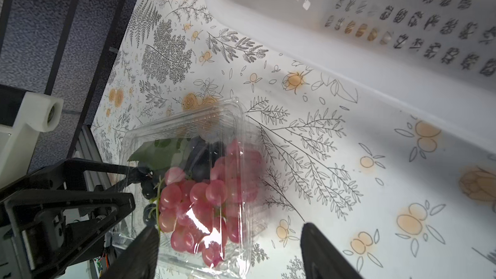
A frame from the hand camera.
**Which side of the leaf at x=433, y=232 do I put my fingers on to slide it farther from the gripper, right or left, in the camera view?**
Left.

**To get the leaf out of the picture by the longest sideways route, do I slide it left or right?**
Left.

